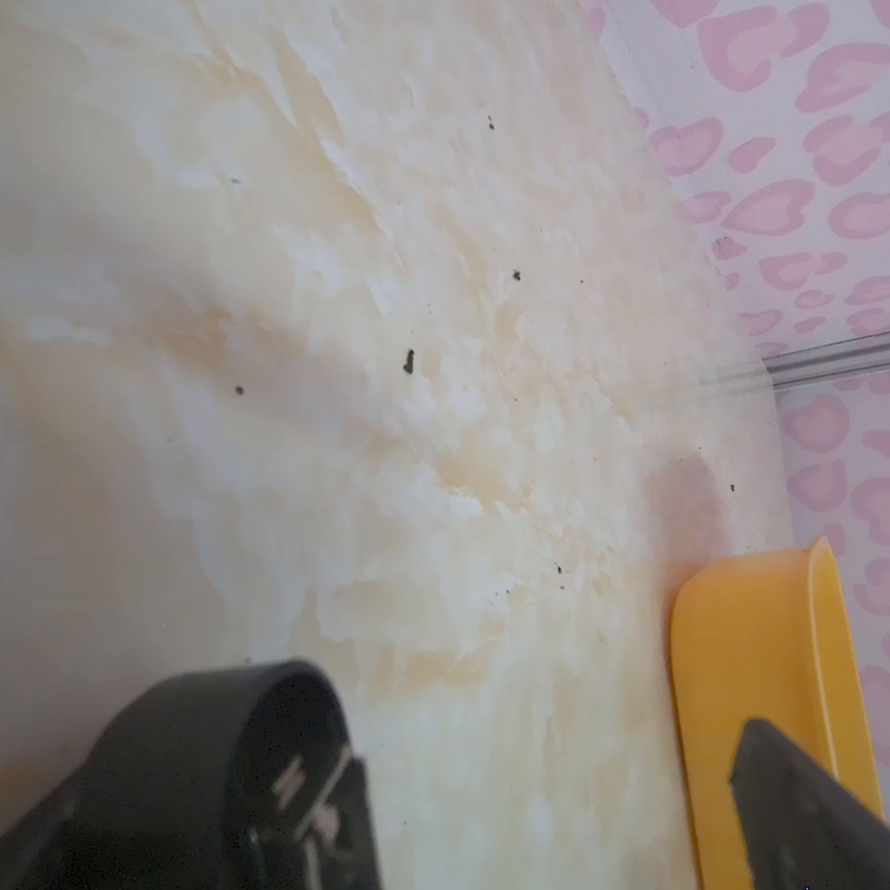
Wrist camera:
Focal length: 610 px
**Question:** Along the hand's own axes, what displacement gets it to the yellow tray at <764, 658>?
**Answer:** 0.142 metres to the right, then 0.122 metres down, then 0.127 metres forward

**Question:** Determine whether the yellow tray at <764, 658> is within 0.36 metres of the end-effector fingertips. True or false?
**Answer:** true

